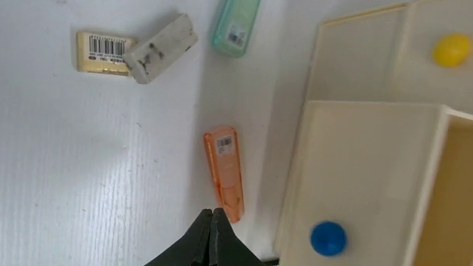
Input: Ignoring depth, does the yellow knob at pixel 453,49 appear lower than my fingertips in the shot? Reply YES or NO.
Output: NO
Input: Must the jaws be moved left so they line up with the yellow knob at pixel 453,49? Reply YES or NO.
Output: NO
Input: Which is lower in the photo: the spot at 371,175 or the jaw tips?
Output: the jaw tips
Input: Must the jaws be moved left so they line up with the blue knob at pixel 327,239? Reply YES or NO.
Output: NO
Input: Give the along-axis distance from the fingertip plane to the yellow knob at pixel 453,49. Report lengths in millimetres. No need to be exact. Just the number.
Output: 93
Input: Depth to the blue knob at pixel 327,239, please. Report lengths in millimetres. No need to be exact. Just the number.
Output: 162
